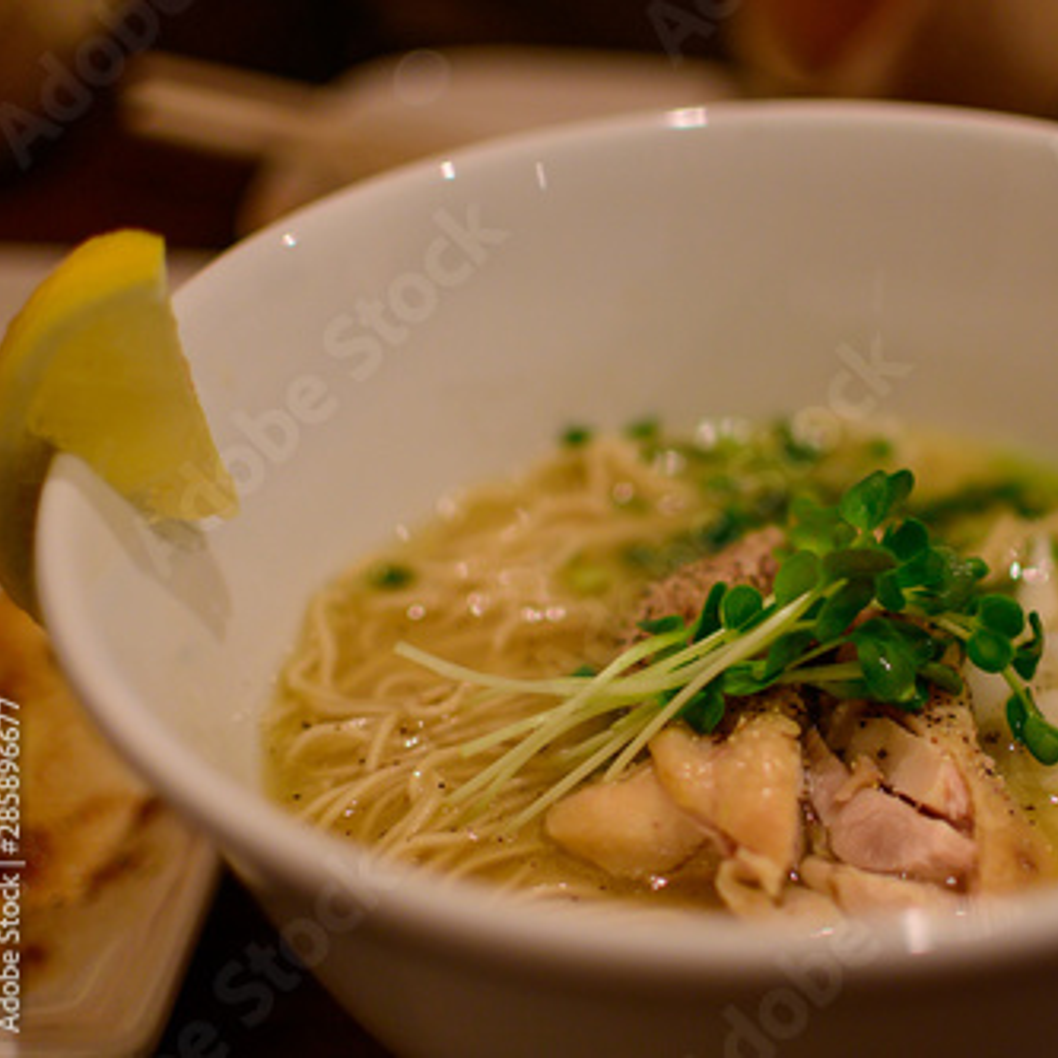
What is the distance between the camera and the chicken breast slice located at (741, 792)?
[A] 323 millimeters
[B] 587 millimeters
[C] 1064 millimeters
[A] 323 millimeters
Find how much deeper the spot at pixel (351, 646) is than the spot at pixel (106, 465) in this image.
[A] 75 millimeters
[B] 41 millimeters
[A] 75 millimeters
Looking at this photo, what's the depth of the spot at pixel (61, 354)?
[A] 320 millimeters
[B] 487 millimeters
[A] 320 millimeters
